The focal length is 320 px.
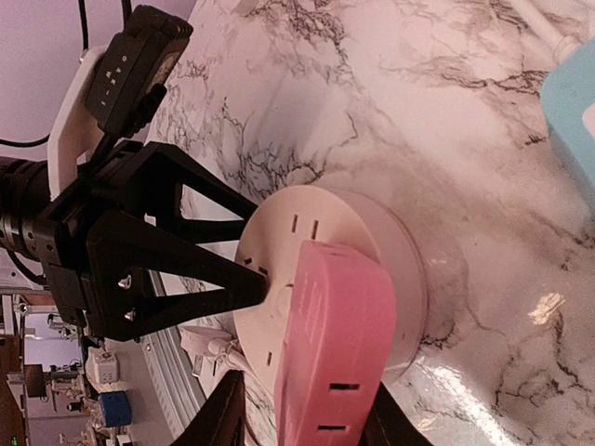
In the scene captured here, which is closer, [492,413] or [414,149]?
[492,413]

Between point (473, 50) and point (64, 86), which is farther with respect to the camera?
point (64, 86)

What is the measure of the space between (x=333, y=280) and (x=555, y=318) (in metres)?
0.08

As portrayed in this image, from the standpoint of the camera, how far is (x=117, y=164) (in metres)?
0.15

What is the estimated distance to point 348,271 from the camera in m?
0.08

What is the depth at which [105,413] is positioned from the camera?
50.2 centimetres

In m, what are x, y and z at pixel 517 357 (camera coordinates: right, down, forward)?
(0.079, 0.047, 0.085)

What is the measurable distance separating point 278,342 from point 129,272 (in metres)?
0.07

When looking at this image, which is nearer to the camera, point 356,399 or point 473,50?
point 356,399

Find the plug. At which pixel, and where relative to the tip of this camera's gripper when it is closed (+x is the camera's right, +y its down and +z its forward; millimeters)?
(335,353), offset (9, -23, -27)

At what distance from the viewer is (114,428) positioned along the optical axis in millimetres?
643

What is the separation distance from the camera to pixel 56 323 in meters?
2.86

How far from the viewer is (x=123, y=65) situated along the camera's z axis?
99 mm

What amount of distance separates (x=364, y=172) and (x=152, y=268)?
102 mm

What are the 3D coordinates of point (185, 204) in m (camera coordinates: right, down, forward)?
(-0.105, -0.016, 0.312)

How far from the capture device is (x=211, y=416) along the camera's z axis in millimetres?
66

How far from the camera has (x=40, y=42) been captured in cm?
34.9

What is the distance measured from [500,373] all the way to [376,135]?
4.46 inches
